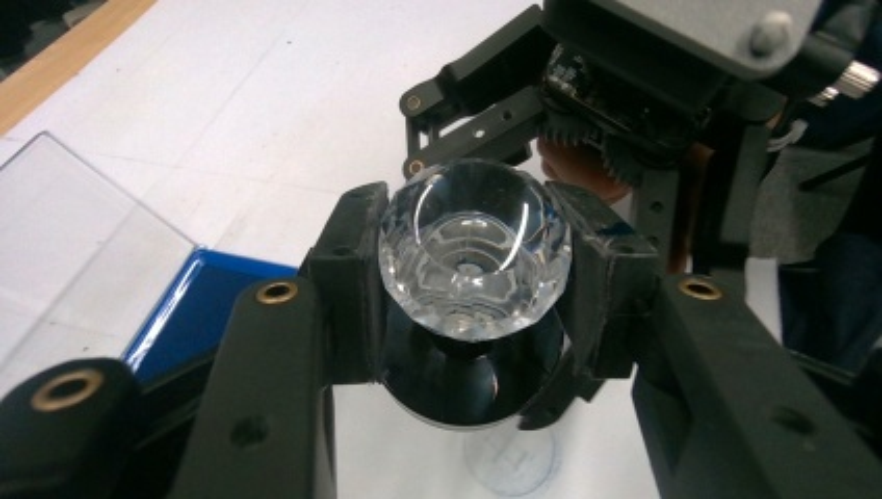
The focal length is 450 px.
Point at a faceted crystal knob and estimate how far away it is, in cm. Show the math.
Location: (473, 227)
Endpoints: (475, 161), (475, 339)
Size in the image = 339 − 161 = 178 px
Real size ≈ 3.6 cm
Depth = focal length × real size / size in the image = 450 × 3.6 / 178 = 9.1 cm
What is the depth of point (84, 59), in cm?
41.2
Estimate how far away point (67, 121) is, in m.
0.34
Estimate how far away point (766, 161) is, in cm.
12.4
